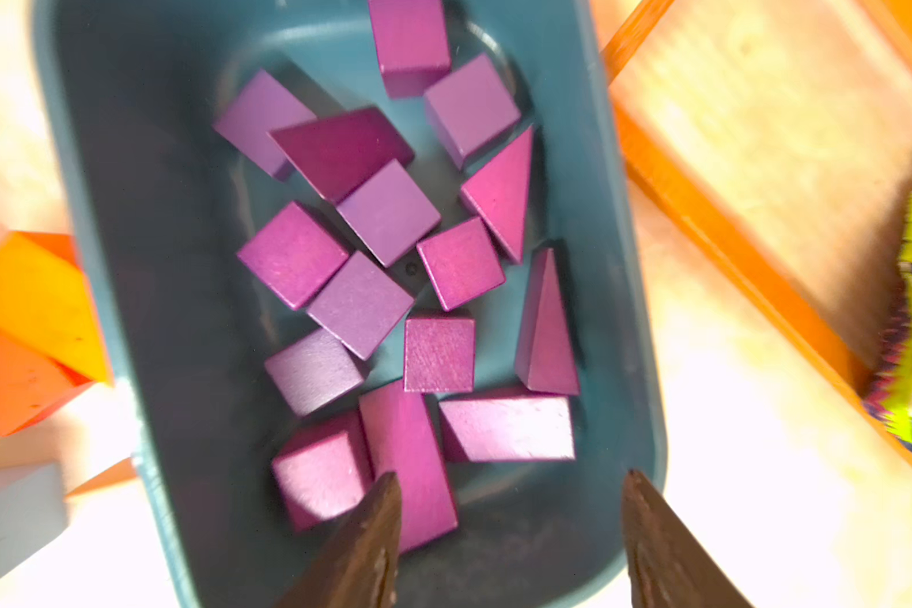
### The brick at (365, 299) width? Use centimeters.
That'd be about 3.1 centimeters.

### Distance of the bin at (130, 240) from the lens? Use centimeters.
11.4 centimeters or so.

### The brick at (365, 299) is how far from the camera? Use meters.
Estimated at 0.158 meters.

